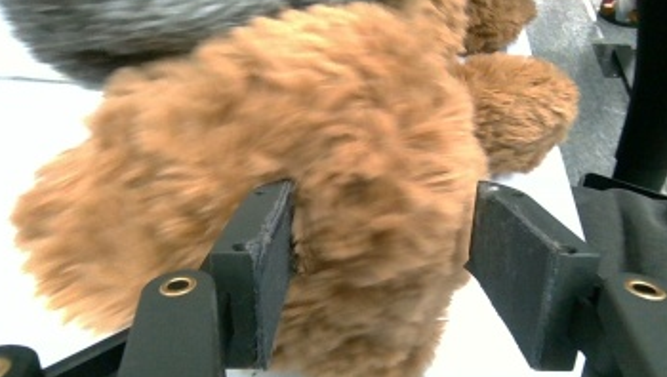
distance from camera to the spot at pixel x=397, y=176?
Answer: Around 10.7 centimeters.
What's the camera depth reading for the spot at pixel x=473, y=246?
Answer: Depth: 10.2 centimeters.
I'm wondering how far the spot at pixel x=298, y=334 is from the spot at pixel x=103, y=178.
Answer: 7.2 centimeters
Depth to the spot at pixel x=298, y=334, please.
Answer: Somewhere near 12.5 centimeters.
